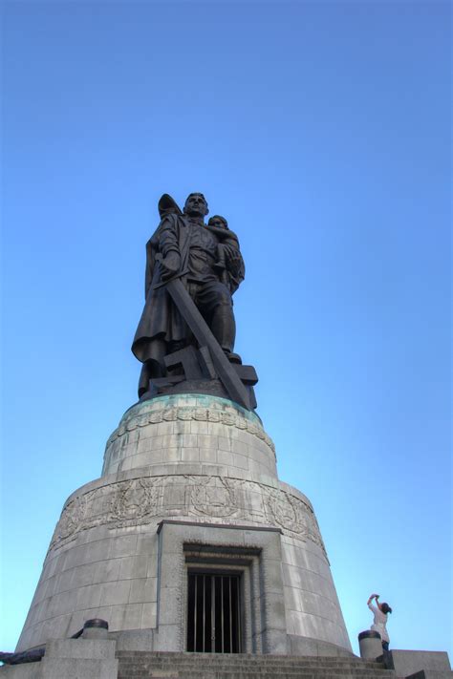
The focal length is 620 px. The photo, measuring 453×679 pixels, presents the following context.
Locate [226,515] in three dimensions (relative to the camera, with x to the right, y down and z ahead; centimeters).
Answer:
(-1, 398, 1412)

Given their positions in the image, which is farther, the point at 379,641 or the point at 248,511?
the point at 248,511

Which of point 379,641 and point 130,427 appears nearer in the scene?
point 379,641

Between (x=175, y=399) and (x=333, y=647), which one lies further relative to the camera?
(x=175, y=399)

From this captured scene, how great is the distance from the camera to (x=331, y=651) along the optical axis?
41.4ft

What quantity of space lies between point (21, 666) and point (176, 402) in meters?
8.58

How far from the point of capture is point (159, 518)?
1391cm

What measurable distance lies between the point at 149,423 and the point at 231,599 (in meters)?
5.08

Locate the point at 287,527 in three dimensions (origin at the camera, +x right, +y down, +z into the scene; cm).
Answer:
(144, 448, 1482)

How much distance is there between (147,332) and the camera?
2002cm

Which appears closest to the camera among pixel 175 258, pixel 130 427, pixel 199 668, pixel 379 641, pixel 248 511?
pixel 199 668

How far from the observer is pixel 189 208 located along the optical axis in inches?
914

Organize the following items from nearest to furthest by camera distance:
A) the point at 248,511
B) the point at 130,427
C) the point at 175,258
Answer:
the point at 248,511, the point at 130,427, the point at 175,258

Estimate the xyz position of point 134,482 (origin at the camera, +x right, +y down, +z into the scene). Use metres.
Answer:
(-2.18, 3.40, 14.77)

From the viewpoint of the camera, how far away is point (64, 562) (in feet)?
47.5

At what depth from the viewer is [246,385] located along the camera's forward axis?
19062mm

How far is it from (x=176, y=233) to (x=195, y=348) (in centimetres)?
472

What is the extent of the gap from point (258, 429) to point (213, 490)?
3.45 meters

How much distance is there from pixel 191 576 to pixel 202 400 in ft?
16.3

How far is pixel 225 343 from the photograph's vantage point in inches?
778

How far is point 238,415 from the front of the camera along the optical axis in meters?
17.3

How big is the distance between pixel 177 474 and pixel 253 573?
289 cm

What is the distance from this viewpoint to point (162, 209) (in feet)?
76.2
